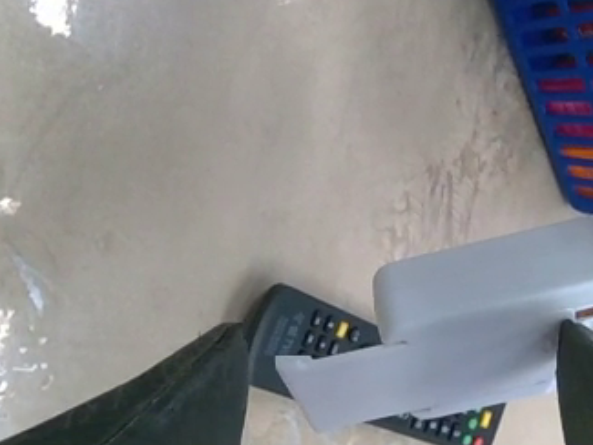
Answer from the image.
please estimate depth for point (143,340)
It's roughly 315mm from the lens.
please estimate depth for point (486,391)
It's roughly 151mm from the lens.
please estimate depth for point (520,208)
It's roughly 429mm from the lens.
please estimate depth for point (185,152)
It's roughly 321mm from the lens.
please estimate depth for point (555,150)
It's roughly 425mm from the lens.
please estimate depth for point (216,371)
It's roughly 124mm from the lens.
